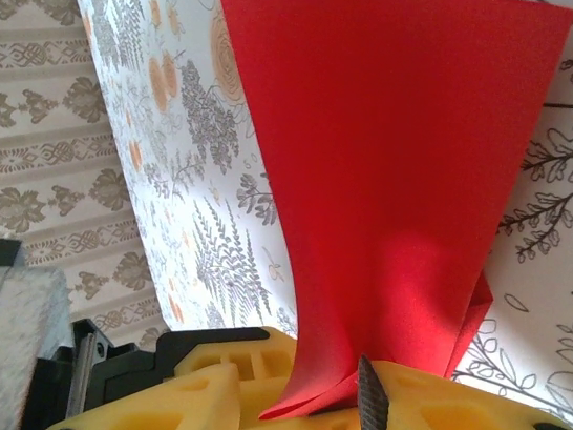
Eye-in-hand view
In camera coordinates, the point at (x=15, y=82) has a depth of twenty-three inches.
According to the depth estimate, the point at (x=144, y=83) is fourteen inches from the camera.
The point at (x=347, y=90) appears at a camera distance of three inches.
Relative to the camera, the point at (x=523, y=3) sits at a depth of three inches.
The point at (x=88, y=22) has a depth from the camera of twenty-two inches.
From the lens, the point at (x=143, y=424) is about three inches away.
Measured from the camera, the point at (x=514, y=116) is three inches away.
